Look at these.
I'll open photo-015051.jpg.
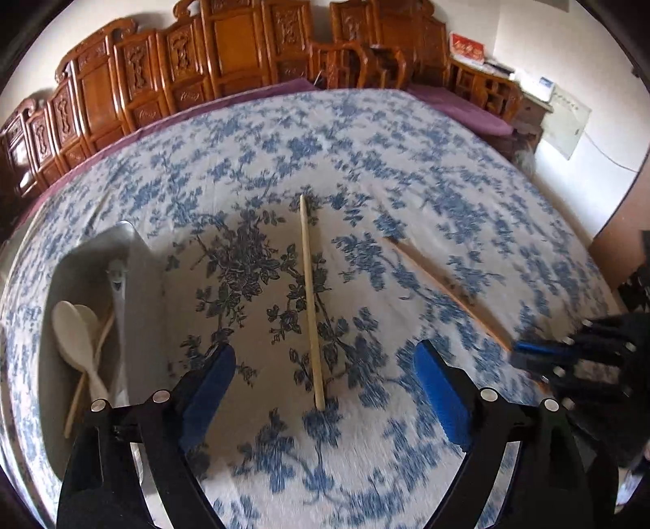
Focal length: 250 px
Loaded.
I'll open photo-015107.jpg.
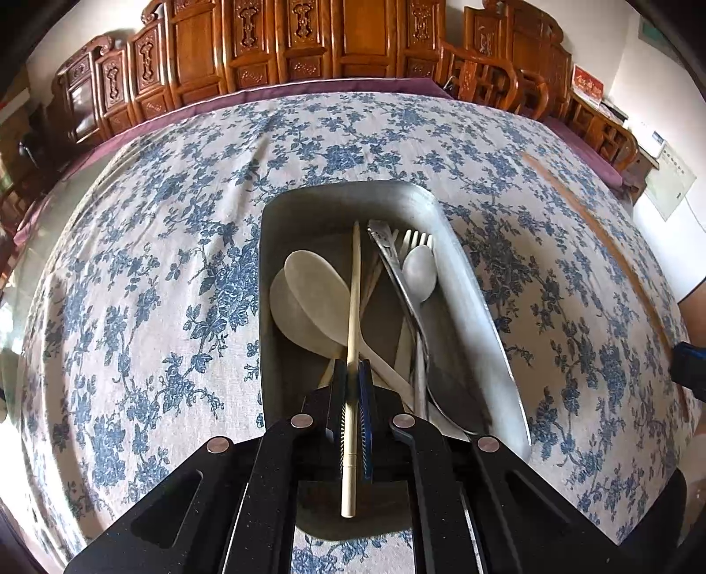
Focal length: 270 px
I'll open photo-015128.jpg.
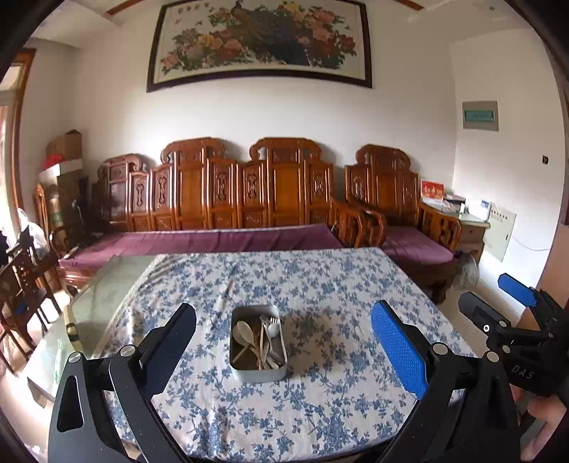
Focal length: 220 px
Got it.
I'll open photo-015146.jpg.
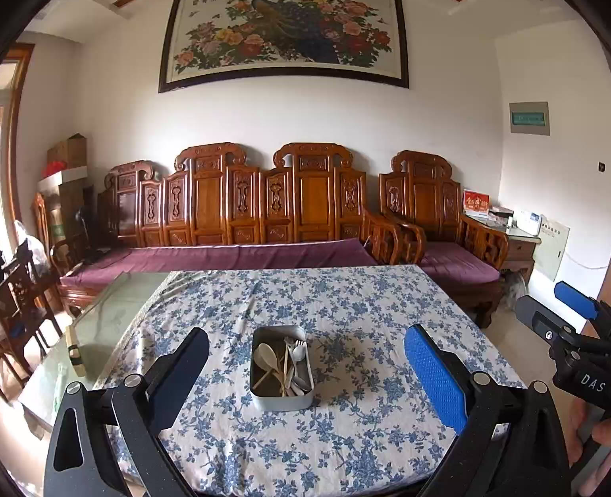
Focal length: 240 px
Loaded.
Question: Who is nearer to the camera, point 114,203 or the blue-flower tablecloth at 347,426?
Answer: the blue-flower tablecloth at 347,426

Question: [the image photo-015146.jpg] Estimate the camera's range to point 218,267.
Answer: 120.7 cm

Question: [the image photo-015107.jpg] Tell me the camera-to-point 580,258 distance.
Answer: 23.4 cm

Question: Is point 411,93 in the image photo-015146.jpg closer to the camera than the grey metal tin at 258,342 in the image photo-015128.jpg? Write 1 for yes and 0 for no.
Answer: 0

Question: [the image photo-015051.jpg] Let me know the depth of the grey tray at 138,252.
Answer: 15.3 cm

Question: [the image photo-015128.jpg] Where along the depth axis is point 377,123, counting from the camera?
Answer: 146.8 cm

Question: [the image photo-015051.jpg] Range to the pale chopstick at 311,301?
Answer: 17.9 cm

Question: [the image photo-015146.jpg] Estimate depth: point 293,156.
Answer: 150.7 cm

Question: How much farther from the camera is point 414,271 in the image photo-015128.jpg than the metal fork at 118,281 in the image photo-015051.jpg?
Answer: 96.1 cm

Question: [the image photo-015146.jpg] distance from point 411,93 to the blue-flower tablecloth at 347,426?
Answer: 193.3 cm

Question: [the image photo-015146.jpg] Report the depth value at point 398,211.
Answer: 160.4 cm

